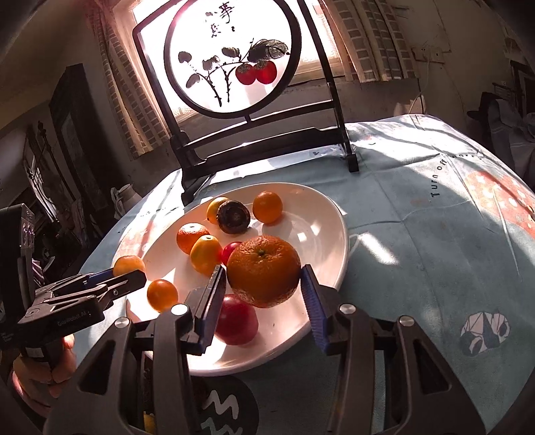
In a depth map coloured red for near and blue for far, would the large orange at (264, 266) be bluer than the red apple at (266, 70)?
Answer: no
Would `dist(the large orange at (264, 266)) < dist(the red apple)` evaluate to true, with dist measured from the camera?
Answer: yes
